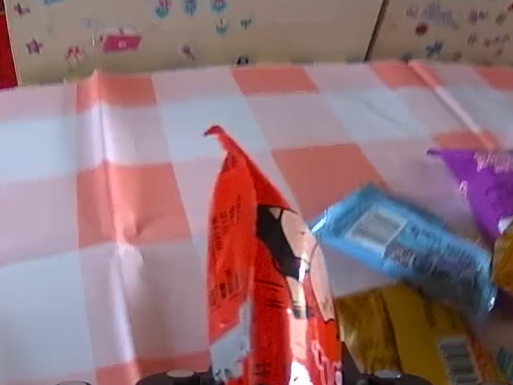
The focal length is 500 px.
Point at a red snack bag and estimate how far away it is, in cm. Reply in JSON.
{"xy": [271, 312], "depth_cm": 9.7}
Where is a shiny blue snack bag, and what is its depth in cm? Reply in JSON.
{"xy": [400, 240], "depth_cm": 21.6}
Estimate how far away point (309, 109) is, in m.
0.31
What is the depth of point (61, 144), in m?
0.25
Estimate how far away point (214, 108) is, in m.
0.29
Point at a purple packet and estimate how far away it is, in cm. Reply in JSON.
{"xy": [496, 180], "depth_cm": 24.2}
